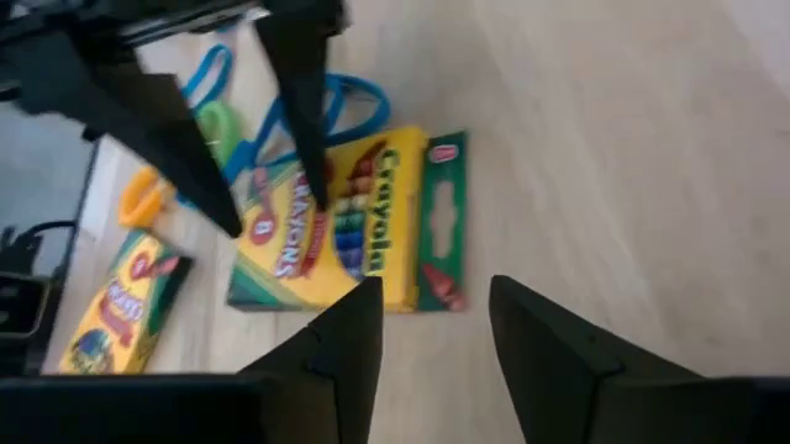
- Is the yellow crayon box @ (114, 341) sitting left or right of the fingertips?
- Left
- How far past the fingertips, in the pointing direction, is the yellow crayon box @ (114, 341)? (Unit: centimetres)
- Approx. 9.0 cm
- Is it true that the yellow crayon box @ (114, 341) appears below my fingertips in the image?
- Yes
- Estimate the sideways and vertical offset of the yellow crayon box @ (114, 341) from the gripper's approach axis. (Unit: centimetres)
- 17.2 cm left; 8.5 cm down
